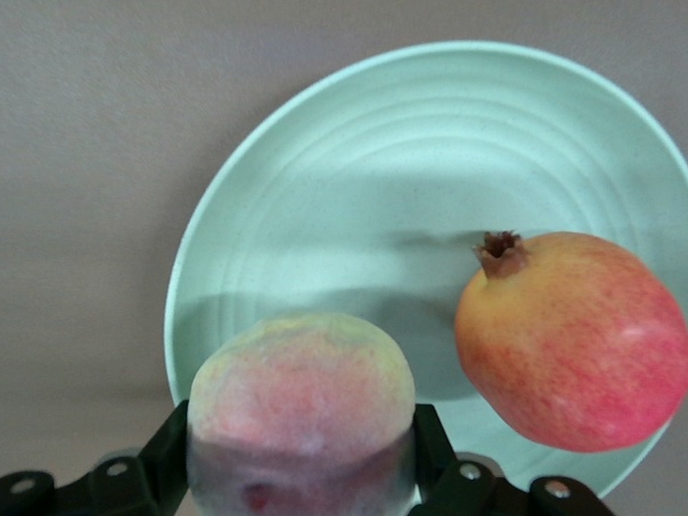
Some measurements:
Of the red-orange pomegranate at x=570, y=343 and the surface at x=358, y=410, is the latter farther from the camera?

No

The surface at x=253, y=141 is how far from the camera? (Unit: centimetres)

Maybe 15.0 cm.

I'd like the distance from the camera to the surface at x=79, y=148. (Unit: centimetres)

About 17.0 cm from the camera.

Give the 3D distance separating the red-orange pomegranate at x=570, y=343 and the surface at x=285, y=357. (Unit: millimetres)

roughly 88 mm

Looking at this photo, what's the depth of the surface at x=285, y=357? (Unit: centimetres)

About 12.0 cm.

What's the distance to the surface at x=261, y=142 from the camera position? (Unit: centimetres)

Looks like 15.3 cm.

